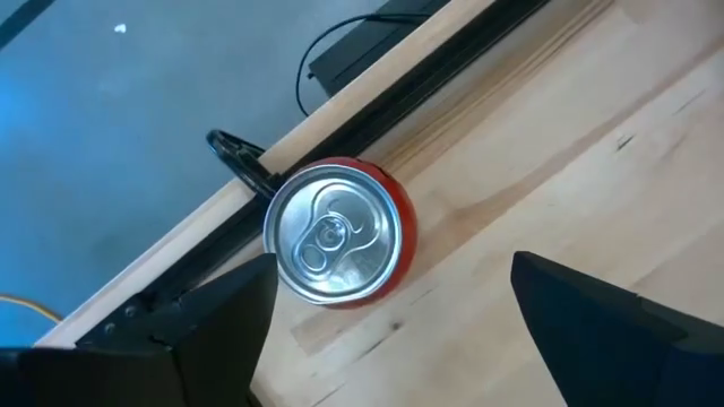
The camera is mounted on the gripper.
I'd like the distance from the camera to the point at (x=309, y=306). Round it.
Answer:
26 centimetres
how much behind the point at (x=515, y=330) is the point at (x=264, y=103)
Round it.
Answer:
90 centimetres
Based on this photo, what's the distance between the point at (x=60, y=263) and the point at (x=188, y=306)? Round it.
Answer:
153 centimetres
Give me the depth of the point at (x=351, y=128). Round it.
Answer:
26 centimetres
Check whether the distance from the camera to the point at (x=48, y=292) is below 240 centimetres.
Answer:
Yes
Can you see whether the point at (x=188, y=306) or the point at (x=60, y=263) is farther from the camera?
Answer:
The point at (x=60, y=263)
